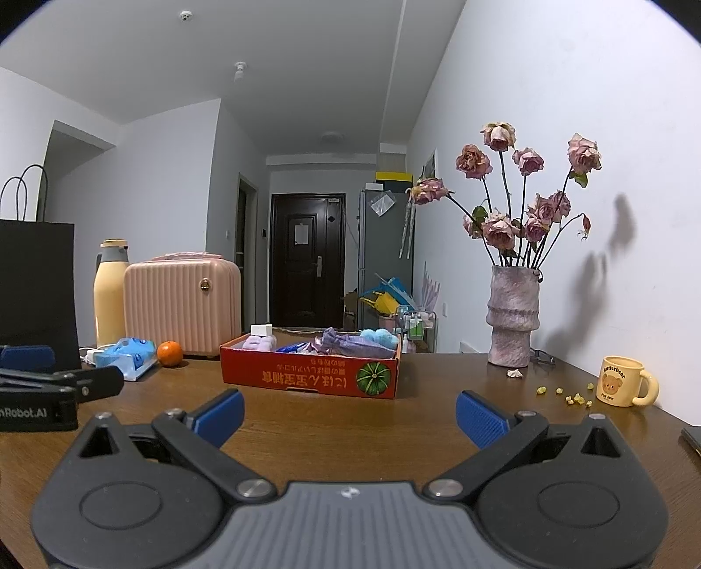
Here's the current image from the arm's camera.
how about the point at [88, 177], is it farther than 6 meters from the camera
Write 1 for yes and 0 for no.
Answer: 0
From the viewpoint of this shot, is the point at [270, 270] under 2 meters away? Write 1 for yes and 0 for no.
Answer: 0
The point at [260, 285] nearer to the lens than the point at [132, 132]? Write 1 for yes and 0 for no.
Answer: 0
